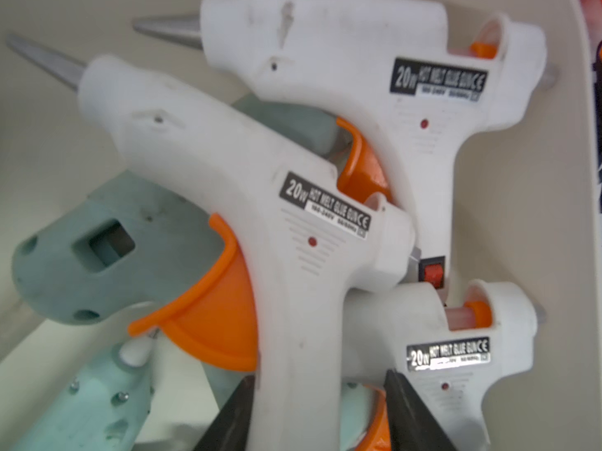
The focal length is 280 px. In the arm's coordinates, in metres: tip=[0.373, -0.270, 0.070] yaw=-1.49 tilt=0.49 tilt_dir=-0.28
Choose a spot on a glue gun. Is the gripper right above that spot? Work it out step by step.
Glue gun: pixel (321, 249)
Spot straight below the gripper: (296, 329)
Error right in the picture: about -0.002 m
Error up in the picture: about 0.046 m
Picture right, in the arm's axes = (cos(yaw), sin(yaw)) = (cos(-1.49), sin(-1.49)) = (0.081, -0.997)
Picture up, in the arm's axes = (-sin(yaw), cos(yaw)) = (0.997, 0.081)
Move = error right * picture right + error up * picture up = -0.002 * (0.081, -0.997) + 0.046 * (0.997, 0.081) = (0.046, 0.006) m
Target = tip + move = (0.373, -0.270) + (0.046, 0.006) = (0.419, -0.264) m
Length of the move = sqrt(0.046^2 + 0.006^2) = 0.046 m
Lined up (within 0.02 m)? 0.046 >= 0.02, so no
